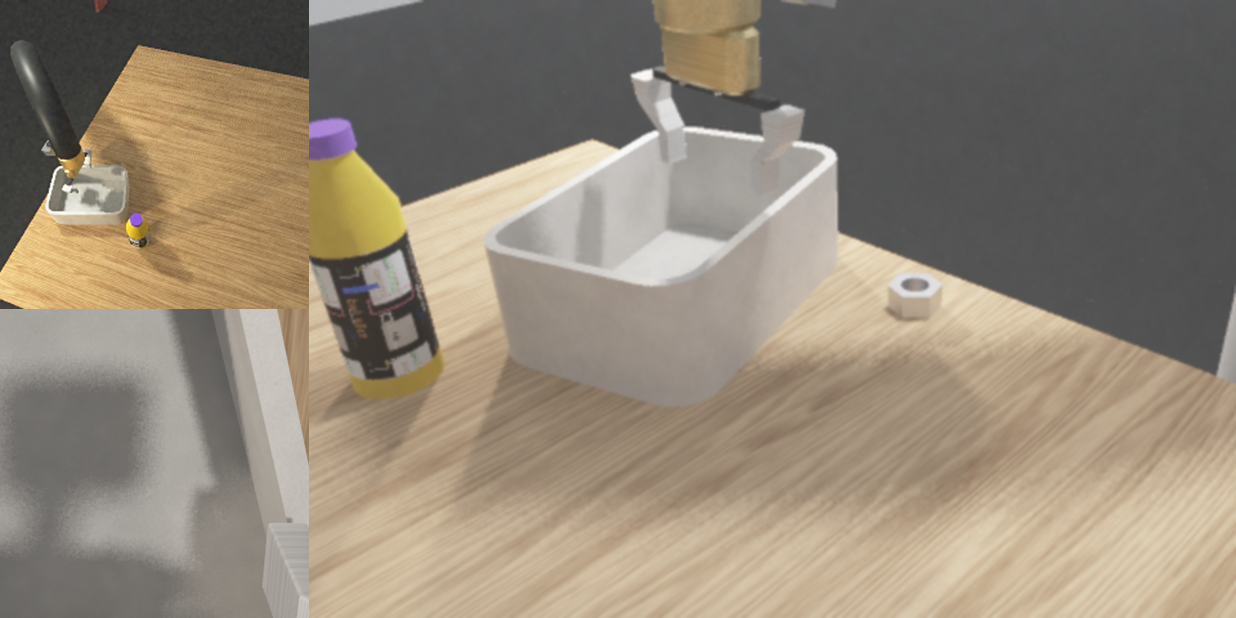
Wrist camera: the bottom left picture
> Tell me how to nudge the arm so it's aiming right at the bin at x=74, y=399. Roughly is fine.
12 mm left, 8 mm up
> How deep is the bin at x=74, y=399 relative to the fingertips, in the gripper's pointing direction?
a: 134 mm b: 90 mm
b
